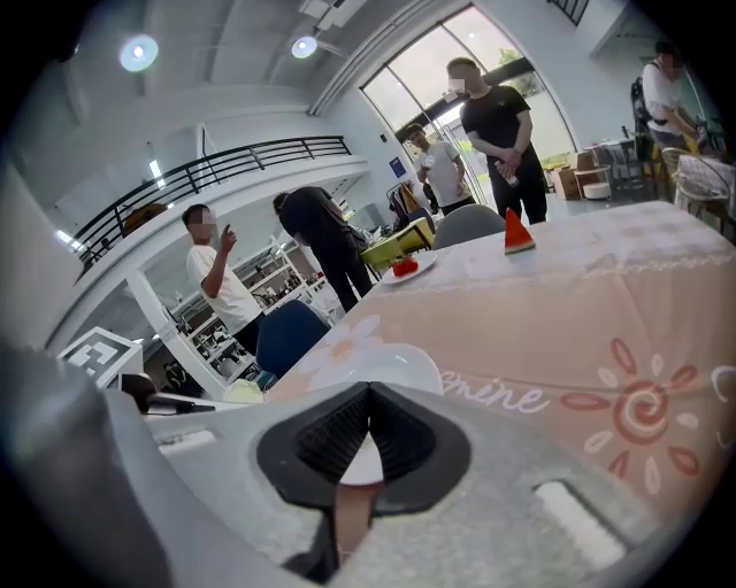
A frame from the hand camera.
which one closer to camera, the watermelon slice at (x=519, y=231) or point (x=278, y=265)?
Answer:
The watermelon slice at (x=519, y=231).
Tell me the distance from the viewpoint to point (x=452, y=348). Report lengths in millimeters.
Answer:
~159 mm.
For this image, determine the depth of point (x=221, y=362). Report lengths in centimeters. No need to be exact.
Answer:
~203 cm.
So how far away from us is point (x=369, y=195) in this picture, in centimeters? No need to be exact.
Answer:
~421 cm.
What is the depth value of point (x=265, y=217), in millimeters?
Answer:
~2990 mm.
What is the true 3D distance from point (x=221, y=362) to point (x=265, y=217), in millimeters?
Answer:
~2712 mm.
